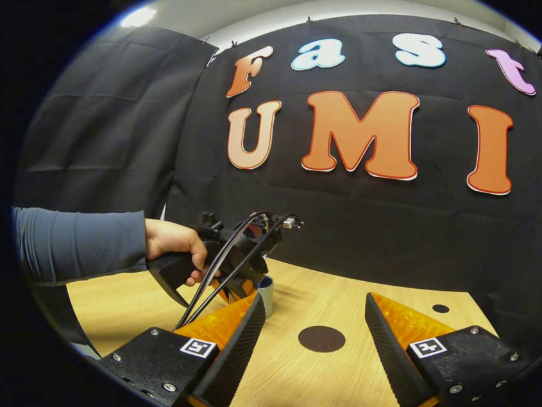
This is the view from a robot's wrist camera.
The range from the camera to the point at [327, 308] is 382 millimeters.
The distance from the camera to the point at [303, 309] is 383 millimeters.
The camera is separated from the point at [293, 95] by 607 millimeters.
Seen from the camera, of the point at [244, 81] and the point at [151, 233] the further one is the point at [244, 81].
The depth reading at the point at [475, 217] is 314 millimeters.
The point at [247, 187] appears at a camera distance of 763 millimeters.
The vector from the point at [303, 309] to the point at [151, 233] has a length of 344 millimeters.
